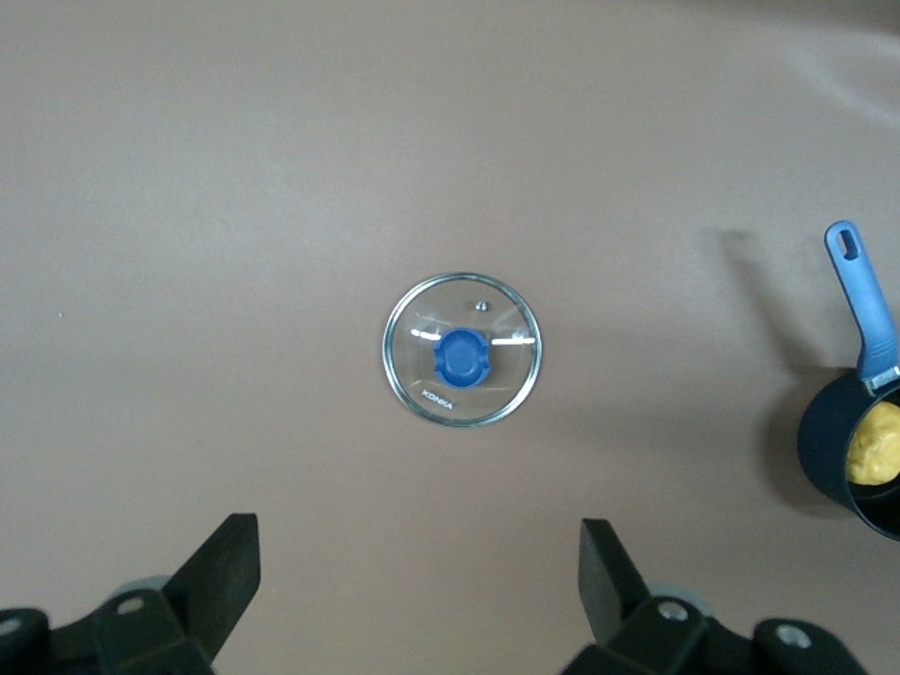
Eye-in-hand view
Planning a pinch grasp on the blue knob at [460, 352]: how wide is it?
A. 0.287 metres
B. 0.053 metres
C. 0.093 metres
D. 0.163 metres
B.
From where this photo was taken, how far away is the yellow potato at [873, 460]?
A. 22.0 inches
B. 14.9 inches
A.
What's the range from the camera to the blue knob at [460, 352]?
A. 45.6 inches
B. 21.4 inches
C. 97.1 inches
B.
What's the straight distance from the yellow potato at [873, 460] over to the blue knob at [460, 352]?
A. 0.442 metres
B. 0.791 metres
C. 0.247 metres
A.
